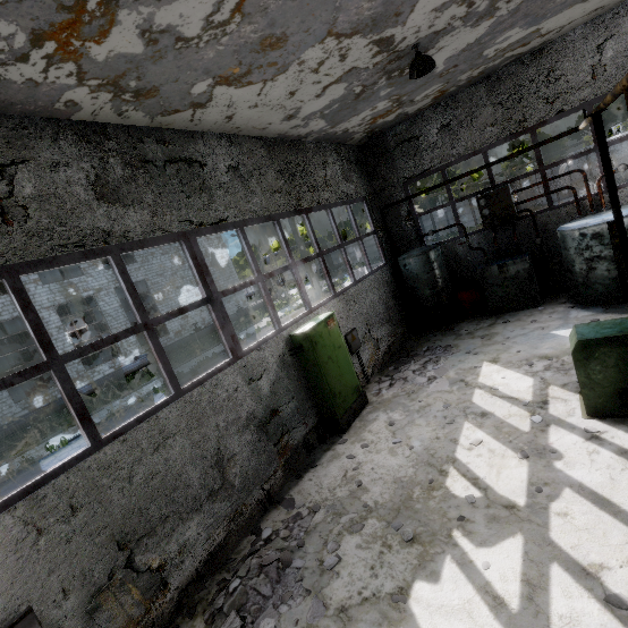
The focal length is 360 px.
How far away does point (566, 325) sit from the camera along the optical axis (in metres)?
9.30

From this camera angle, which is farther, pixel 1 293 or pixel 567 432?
pixel 1 293

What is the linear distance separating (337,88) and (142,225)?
494cm

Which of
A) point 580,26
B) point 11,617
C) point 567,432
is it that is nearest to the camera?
point 11,617

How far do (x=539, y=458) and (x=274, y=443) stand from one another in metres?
4.39

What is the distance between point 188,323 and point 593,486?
107 ft

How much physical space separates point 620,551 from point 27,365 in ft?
250

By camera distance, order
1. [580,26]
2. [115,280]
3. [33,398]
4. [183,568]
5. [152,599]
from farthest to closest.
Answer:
[115,280] → [33,398] → [580,26] → [183,568] → [152,599]

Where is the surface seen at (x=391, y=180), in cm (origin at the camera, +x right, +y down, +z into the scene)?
(276, -475, 1310)

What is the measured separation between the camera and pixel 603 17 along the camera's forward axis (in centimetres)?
926

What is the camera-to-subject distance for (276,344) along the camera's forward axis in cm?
756

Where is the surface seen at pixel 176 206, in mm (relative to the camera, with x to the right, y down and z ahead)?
(-2385, -1844, 6240)

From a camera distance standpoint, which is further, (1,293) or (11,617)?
(1,293)

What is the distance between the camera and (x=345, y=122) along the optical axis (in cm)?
1001

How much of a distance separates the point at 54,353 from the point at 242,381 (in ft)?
9.85

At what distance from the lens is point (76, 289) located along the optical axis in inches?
1038

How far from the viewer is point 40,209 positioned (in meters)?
4.56

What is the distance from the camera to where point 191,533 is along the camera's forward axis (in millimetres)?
5277

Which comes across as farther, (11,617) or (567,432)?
(567,432)

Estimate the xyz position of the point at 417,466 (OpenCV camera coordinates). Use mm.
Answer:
(1753, 2593, 6159)

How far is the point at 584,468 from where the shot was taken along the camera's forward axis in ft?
16.2

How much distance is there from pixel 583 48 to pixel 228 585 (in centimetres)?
1416

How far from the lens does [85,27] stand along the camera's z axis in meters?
3.70
